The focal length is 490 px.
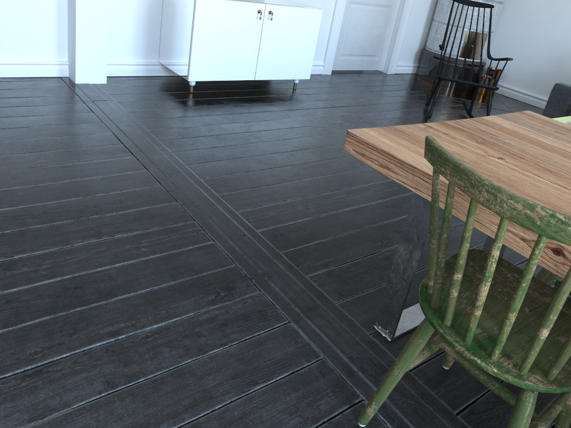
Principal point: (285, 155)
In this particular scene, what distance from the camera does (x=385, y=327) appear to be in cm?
166

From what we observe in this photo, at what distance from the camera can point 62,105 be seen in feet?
10.3

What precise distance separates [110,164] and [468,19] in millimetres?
4467

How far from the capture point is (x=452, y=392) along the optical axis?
149 cm

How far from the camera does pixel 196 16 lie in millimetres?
3520

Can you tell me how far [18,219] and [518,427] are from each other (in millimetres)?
1801

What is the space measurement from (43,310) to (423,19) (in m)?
5.43

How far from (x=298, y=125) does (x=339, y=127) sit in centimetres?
33

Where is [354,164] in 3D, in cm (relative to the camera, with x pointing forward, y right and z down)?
(305, 43, 5)

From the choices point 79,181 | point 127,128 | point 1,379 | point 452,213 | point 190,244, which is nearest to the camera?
point 452,213

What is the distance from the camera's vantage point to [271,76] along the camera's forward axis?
4.15 metres

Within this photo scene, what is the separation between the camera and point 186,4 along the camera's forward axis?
3.59 metres

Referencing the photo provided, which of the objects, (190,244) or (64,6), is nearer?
(190,244)

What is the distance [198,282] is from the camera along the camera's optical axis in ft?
5.76

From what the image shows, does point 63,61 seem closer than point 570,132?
No

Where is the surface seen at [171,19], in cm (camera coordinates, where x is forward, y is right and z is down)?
(381, -88, -106)

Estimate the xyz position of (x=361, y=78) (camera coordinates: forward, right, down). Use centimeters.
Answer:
(537, 83, -84)

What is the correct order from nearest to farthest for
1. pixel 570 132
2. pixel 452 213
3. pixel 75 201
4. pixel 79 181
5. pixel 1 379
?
pixel 452 213, pixel 1 379, pixel 570 132, pixel 75 201, pixel 79 181

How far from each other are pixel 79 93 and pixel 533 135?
287 centimetres

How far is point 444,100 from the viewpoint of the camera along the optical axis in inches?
201

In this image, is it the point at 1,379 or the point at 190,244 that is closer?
the point at 1,379

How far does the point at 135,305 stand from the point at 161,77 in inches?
111

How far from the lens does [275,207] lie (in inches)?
93.1
